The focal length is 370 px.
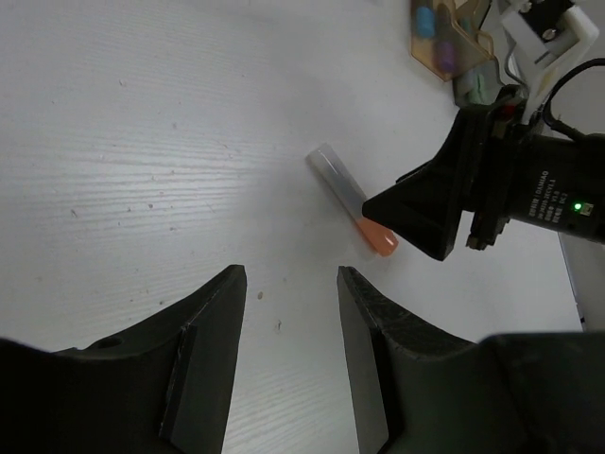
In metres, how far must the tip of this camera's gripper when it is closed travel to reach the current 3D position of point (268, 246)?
0.14

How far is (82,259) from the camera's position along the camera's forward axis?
21.3cm

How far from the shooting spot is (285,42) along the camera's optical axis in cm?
33.7

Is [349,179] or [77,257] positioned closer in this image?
[77,257]

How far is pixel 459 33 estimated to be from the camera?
1.353 feet

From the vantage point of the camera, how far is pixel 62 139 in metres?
0.22

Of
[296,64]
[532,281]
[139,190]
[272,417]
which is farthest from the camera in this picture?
[532,281]

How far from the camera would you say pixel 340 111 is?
0.36 m

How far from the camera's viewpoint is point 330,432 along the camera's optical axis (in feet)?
0.94

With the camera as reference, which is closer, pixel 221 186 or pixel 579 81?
pixel 221 186

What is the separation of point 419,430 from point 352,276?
0.07 m

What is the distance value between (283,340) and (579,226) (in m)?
0.21

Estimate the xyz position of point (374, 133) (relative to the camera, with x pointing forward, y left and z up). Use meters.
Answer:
(0.385, -0.073, 0.103)

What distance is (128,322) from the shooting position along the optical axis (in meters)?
0.22

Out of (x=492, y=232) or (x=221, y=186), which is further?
(x=221, y=186)

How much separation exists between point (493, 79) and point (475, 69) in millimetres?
33

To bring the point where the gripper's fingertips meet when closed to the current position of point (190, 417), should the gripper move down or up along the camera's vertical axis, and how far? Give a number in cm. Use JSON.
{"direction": "down", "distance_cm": 2.4}

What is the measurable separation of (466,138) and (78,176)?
23.0 cm

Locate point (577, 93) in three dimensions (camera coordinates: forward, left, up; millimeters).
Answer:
(644, -479, 245)

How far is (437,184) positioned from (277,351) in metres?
0.16

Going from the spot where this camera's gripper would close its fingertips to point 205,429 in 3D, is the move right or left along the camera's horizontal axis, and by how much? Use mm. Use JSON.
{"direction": "left", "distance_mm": 19}

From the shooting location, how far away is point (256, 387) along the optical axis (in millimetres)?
258

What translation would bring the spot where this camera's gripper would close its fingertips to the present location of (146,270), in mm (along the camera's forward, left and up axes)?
(82, 94, -7)

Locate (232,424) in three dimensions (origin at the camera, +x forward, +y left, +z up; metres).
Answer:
(0.244, 0.049, -0.127)

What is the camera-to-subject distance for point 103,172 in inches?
8.98

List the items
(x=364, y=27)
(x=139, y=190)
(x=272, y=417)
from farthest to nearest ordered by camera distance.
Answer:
1. (x=364, y=27)
2. (x=272, y=417)
3. (x=139, y=190)

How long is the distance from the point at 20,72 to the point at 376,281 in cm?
30.1
